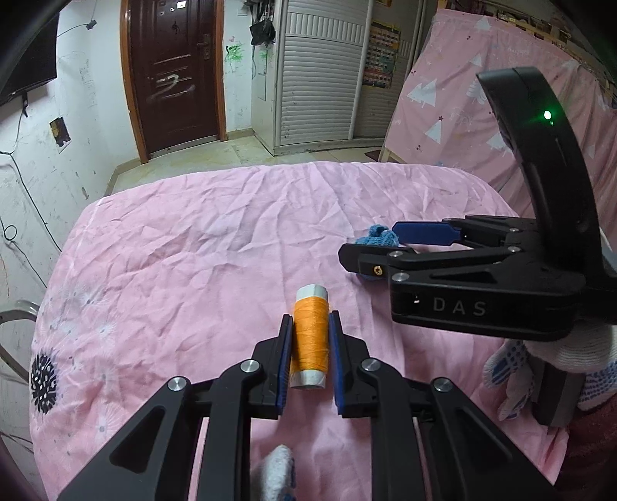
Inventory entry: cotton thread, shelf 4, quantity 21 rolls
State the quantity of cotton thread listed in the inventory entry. The entry lists 21 rolls of cotton thread.
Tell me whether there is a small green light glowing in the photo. Yes, a small green light is glowing on the black device at the right.
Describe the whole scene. Black gripper jaws hold a spool of orange thread over a surface covered with a wrinkled pink cloth. Another black gripper reaches in from the right, near a gloved hand. Behind them are a dark brown door, a pale slatted cabinet and a pink cloth printed with white trees.
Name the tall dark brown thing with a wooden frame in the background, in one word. Door
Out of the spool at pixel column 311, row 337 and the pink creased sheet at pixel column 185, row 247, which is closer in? the spool
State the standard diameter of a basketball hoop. 18 inches (about 46 cm)
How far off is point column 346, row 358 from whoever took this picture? about 8 centimetres
